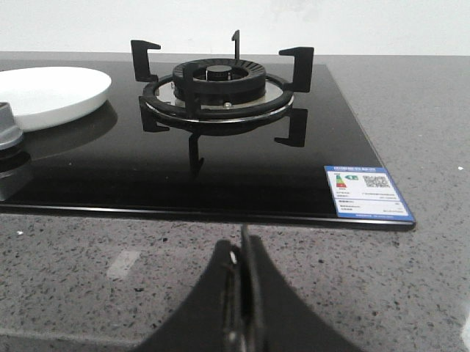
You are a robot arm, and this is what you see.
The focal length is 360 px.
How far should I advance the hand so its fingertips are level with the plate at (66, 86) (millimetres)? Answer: 355 millimetres or so.
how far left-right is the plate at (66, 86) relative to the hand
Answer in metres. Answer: Approximately 0.210 metres left.
